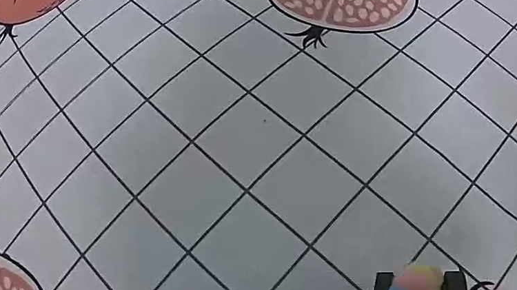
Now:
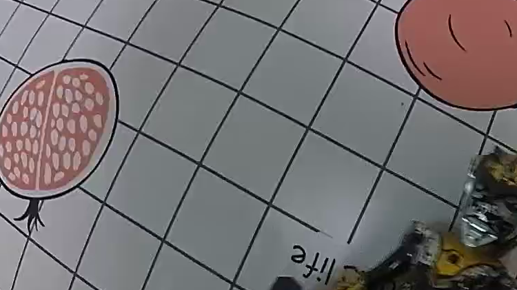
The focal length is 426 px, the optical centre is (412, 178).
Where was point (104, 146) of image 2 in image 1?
[404, 17]
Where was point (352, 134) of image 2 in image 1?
out of view
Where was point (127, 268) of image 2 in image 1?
[416, 99]
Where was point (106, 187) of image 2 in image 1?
[404, 42]
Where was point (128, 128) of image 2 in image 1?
[427, 14]
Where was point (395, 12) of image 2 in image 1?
out of view
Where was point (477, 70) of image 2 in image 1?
out of view
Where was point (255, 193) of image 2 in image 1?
out of view
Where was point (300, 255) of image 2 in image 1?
out of view
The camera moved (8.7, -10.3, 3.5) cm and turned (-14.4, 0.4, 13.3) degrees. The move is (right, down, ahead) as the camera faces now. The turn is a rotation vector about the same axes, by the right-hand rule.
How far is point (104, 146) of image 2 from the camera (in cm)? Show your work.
Match in image 1: (404, 17)
Lens distortion: too large to triangulate
Depth: about 12.7 cm
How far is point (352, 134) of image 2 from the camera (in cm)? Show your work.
Match in image 1: out of view, so can't triangulate
Depth: about 14.5 cm
